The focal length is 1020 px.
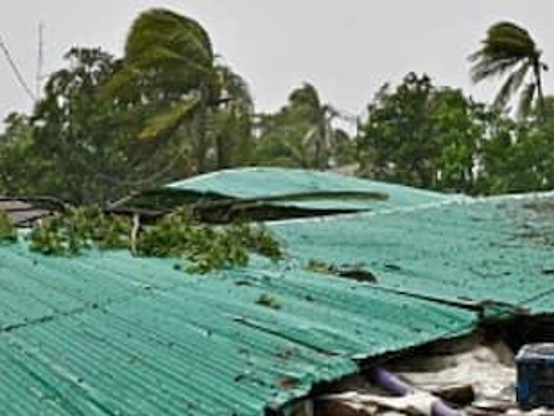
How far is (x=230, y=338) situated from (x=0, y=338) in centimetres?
177

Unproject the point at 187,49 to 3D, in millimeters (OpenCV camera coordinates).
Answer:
(-1888, -3368, 21886)

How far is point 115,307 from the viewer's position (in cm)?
834

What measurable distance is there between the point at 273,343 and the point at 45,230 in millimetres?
2907

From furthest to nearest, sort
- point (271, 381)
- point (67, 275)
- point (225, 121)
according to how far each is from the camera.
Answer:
point (225, 121), point (67, 275), point (271, 381)

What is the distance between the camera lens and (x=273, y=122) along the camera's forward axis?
3959 centimetres

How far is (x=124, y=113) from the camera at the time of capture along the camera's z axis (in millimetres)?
28362

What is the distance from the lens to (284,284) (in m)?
9.85

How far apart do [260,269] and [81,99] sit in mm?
20077

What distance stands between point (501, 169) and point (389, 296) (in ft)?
69.8

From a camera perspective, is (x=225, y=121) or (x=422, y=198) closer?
(x=422, y=198)

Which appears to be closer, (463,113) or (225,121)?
(225,121)

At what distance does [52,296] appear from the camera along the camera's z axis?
8.23m

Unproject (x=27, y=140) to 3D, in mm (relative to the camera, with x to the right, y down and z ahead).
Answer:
(-7364, -1989, 30829)

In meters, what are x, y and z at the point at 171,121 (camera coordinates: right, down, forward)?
(-2.32, -1.91, 22.70)

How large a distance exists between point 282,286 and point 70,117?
20644 mm

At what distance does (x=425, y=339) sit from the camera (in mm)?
8613

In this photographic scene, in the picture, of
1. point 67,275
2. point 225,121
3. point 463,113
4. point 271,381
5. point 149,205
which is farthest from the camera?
point 463,113

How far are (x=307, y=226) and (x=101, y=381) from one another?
652 centimetres

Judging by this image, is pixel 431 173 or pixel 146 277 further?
pixel 431 173

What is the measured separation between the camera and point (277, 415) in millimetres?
7373

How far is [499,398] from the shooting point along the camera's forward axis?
7.61m

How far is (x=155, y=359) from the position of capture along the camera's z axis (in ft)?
24.5
